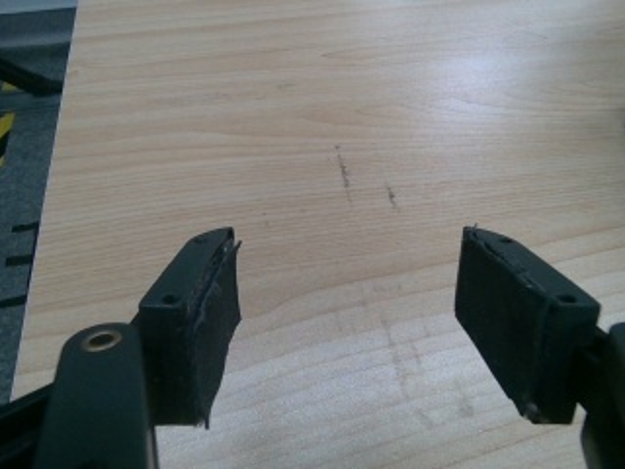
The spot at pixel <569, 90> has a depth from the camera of 259 mm.
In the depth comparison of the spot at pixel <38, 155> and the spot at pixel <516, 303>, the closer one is the spot at pixel <516, 303>.
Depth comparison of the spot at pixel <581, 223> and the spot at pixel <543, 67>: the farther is the spot at pixel <543, 67>.
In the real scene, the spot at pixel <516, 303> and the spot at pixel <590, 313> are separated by 12 mm, point to point.
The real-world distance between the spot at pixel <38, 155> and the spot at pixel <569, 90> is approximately 1094 mm.
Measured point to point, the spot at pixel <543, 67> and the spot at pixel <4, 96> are 1290 mm apart.
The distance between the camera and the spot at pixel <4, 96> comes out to 1090 mm.
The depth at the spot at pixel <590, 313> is 71 mm.
